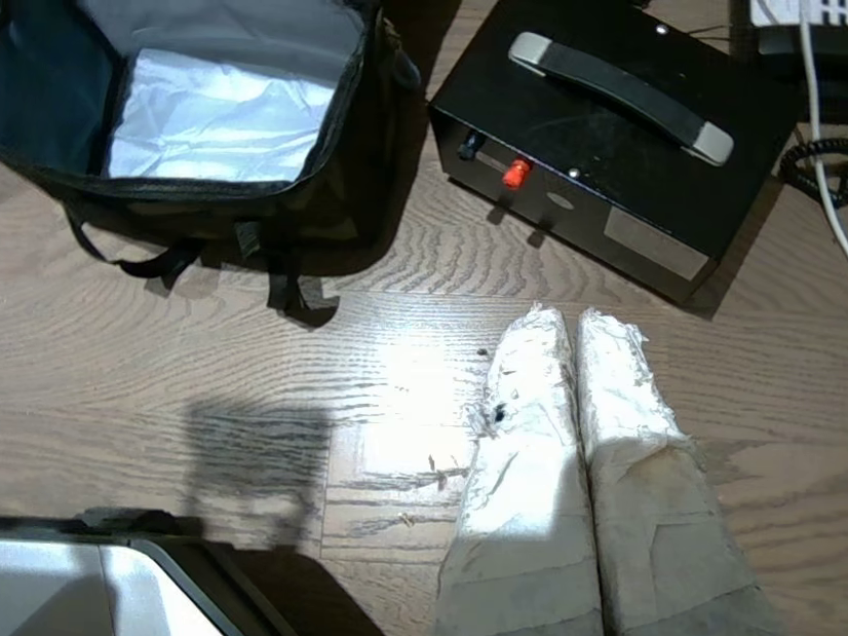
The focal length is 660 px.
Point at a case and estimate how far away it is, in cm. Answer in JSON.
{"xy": [619, 155], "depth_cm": 54.5}
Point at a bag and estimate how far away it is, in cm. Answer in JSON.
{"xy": [191, 211], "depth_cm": 55.2}
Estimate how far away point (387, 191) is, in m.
0.687
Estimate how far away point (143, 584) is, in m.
0.382
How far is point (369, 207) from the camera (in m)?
0.646
